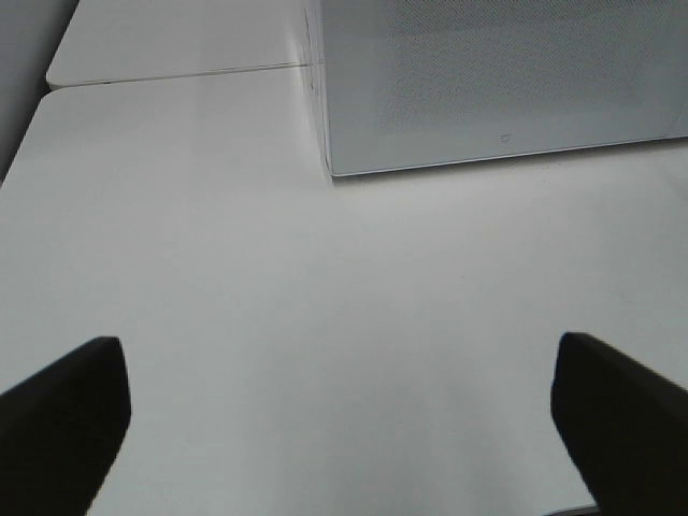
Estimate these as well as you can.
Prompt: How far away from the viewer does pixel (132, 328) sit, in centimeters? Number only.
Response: 41.9

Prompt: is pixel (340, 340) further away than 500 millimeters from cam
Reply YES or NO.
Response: NO.

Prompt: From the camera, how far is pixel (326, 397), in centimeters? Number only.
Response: 37.1

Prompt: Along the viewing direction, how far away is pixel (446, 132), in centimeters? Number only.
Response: 46.3

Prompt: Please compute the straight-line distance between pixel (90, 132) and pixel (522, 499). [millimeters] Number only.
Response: 541

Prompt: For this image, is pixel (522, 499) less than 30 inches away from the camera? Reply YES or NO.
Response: YES.

